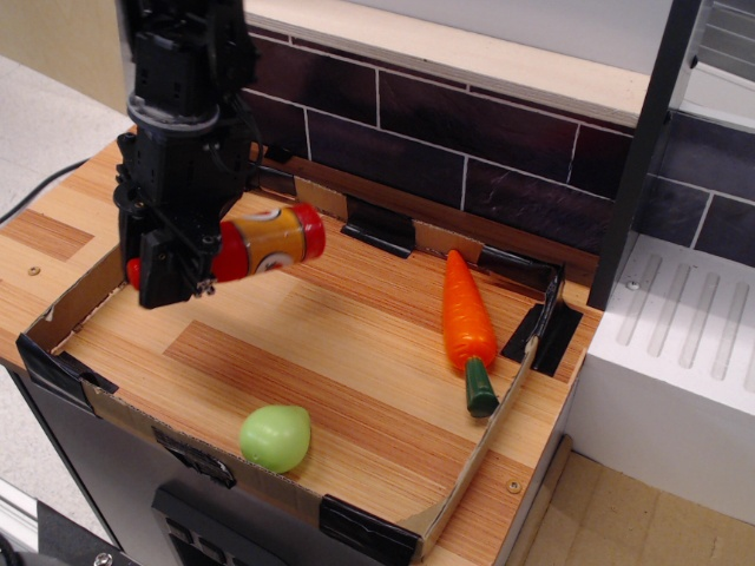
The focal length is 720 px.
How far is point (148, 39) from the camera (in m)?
0.294
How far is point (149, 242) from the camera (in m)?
0.344
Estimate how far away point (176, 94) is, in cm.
30.4
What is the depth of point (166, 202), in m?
0.336
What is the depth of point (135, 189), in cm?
36.4
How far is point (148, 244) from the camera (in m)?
0.346
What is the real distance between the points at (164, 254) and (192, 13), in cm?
11.7
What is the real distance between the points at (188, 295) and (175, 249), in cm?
4.5
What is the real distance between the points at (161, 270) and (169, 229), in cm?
2.0
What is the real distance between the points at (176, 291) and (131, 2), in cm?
14.5
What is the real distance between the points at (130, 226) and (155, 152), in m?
0.061
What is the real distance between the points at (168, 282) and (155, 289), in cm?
1.1
